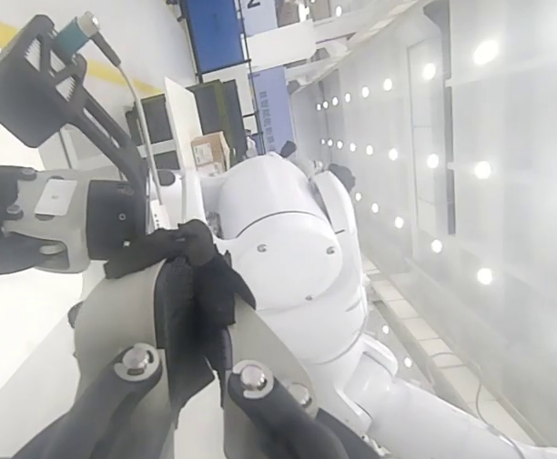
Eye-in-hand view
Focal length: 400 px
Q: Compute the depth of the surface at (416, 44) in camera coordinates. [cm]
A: Around 638.0 centimetres.
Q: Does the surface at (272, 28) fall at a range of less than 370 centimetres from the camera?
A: no
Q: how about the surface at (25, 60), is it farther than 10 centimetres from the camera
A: yes
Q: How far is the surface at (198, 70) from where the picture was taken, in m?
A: That's 5.788 metres.
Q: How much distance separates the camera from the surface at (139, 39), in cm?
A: 365.9 centimetres.
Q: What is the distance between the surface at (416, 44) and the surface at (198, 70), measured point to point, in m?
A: I'd say 3.022 metres.
